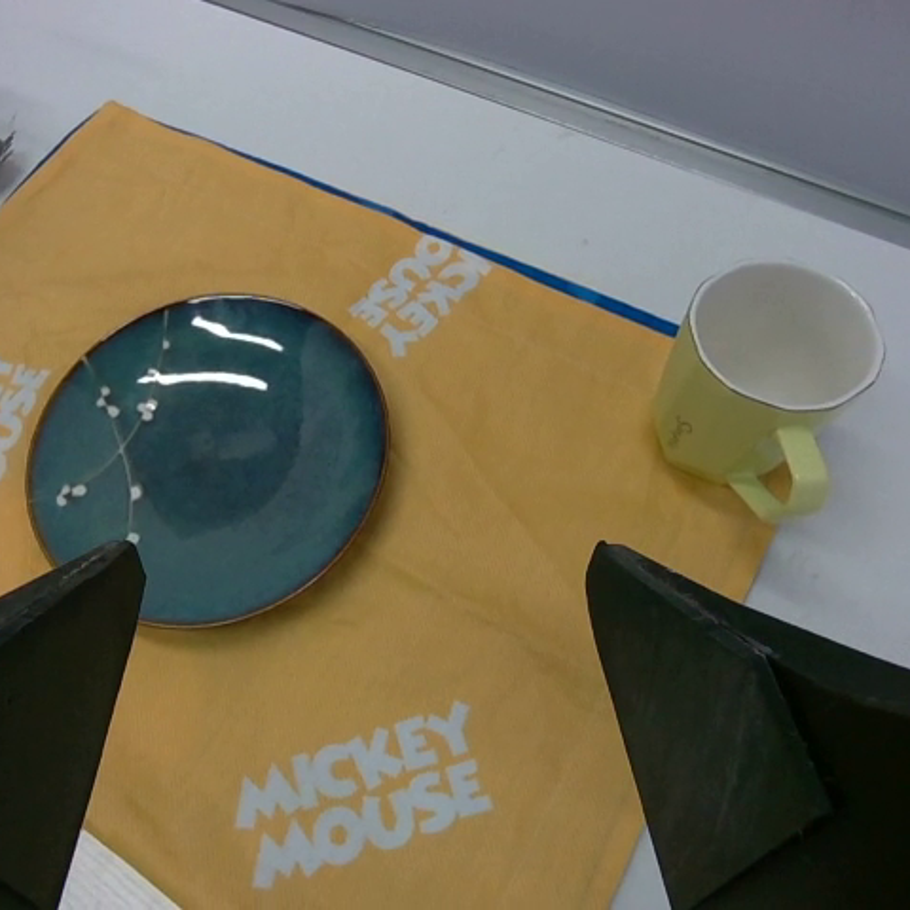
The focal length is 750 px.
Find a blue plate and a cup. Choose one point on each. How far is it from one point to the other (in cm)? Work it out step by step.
Blue plate: at (211, 436), depth ≈ 45.4 cm
Cup: at (776, 345), depth ≈ 36.2 cm
Difference across the image ≈ 29.7 cm
Depth difference = 45.4 - 36.2 = 9.2 cm
Straight-line distance = sqrt(difference across the image^2 + depth difference^2) = sqrt(29.7^2 + 9.2^2) = 31.1 cm
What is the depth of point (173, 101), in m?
0.60
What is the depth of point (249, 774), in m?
0.38
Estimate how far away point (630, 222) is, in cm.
50.4
